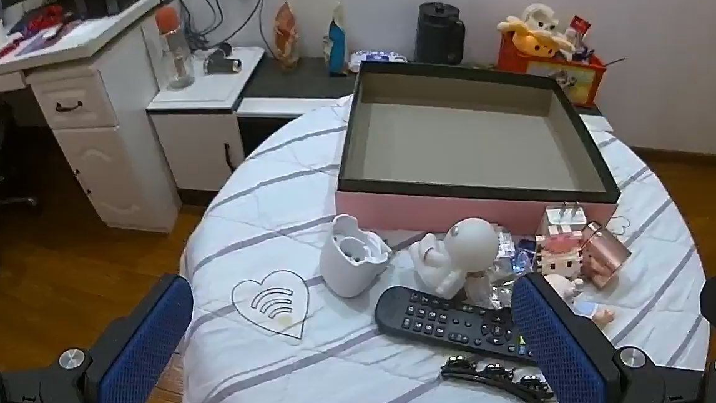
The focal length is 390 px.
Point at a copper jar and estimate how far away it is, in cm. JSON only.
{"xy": [605, 257], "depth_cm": 28.3}
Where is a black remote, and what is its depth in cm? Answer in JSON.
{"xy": [452, 320], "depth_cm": 27.6}
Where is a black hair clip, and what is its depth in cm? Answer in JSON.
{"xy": [495, 379], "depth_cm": 23.8}
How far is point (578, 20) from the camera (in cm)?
109.7
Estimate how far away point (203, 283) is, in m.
0.312
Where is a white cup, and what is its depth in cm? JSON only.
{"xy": [352, 263], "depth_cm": 28.5}
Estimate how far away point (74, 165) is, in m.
1.022
